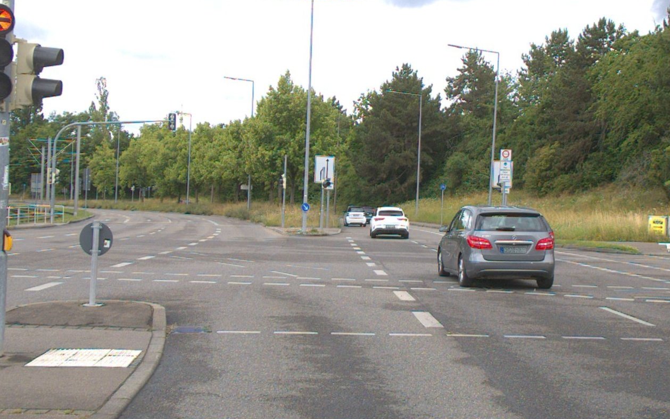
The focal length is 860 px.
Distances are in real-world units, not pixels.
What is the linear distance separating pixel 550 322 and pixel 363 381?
4.81 m

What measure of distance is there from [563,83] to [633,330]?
64.9 metres

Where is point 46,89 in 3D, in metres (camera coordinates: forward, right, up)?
(7.91, -2.65, 1.05)

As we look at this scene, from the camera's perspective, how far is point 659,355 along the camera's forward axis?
29.3 ft

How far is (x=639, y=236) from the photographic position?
38432 millimetres

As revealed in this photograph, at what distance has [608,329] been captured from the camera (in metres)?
10.8

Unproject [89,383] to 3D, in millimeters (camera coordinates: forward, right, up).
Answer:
(7032, -1992, -1348)

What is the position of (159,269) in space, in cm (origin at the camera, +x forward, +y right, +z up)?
(1939, -394, -128)

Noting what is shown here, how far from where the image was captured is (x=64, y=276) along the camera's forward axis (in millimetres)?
16989

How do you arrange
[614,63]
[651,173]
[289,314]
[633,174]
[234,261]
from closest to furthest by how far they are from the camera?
[289,314]
[234,261]
[651,173]
[614,63]
[633,174]

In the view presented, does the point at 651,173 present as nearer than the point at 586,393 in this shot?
No

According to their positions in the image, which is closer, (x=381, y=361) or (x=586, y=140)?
(x=381, y=361)

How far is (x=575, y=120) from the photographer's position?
71193mm

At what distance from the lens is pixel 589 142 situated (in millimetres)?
69899

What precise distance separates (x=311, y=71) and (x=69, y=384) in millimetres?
36601

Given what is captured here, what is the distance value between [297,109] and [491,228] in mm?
47100

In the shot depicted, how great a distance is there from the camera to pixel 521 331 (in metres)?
10.5

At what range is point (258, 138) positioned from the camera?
201ft

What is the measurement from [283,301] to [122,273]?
592 cm

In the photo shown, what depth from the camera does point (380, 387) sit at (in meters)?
7.26

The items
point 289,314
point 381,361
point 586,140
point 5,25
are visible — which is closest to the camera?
point 5,25

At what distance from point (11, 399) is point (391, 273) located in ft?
44.3

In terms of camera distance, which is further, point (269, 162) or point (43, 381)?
point (269, 162)
